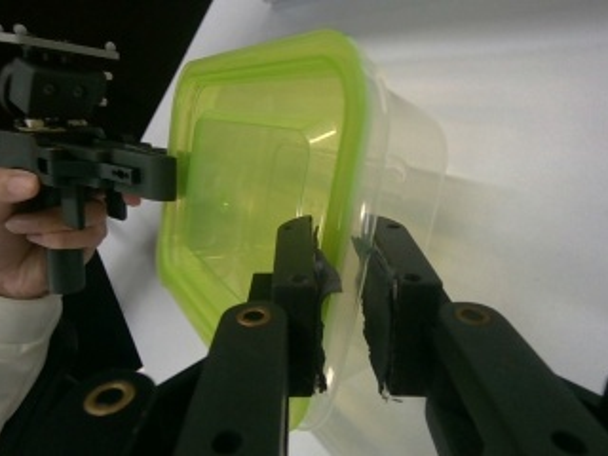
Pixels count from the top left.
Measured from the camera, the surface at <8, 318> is 299 millimetres away.
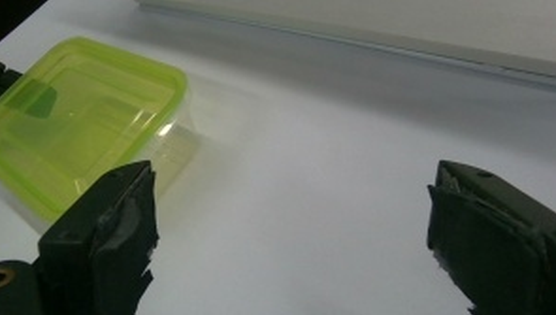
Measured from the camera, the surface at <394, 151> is 221 millimetres away.
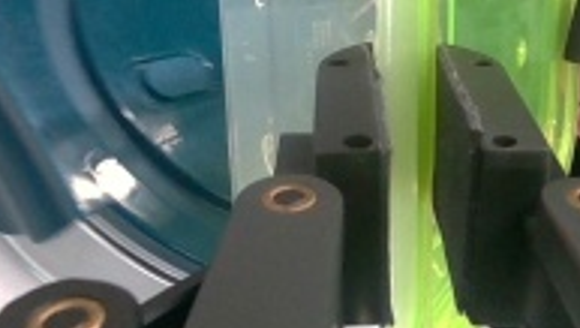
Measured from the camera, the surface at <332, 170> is 81 millimetres away.
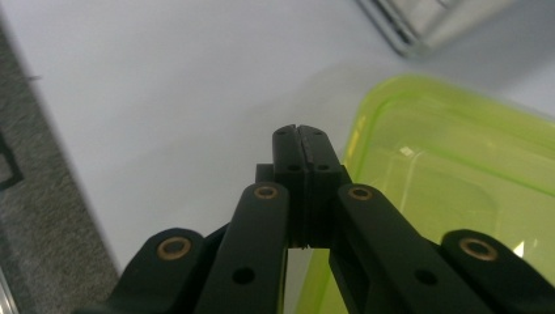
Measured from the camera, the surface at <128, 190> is 139 millimetres away.
